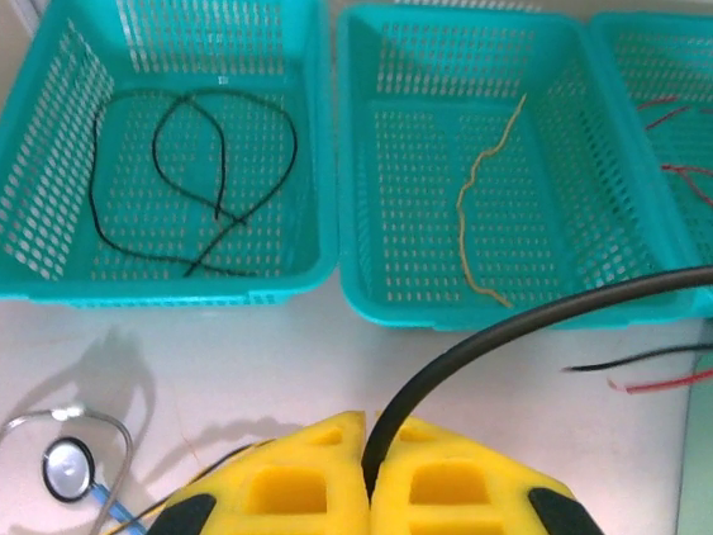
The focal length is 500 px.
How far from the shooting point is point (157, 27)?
51.8cm

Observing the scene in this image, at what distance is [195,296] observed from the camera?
0.331 metres

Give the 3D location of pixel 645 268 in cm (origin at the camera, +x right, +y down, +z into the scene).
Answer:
(23.2, 0.0, 39.5)

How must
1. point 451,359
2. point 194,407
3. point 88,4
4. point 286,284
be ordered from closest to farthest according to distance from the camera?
1. point 451,359
2. point 286,284
3. point 194,407
4. point 88,4

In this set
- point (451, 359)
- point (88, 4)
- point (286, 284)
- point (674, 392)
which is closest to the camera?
point (451, 359)

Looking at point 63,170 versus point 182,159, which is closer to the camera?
point 63,170

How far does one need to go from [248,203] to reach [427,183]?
0.184 m

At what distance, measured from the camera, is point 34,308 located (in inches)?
16.88

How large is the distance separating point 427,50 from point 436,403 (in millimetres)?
366

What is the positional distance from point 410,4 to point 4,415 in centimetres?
51.6

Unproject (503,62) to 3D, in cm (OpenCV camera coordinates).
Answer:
(16.4, -22.8, 54.3)

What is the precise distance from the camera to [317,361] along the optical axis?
424 mm

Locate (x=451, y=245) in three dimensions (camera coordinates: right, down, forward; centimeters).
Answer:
(9.3, -2.2, 48.5)

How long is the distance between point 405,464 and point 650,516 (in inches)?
16.36

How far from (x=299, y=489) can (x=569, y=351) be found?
422 mm

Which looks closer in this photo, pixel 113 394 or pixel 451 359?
pixel 451 359

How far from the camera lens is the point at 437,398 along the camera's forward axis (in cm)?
41.6

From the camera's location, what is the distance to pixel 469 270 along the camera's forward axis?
0.470 metres

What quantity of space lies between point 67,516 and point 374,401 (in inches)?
9.24

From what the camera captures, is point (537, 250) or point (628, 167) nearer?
point (628, 167)

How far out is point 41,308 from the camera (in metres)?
0.429

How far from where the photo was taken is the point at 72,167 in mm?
458

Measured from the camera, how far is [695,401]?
418 millimetres
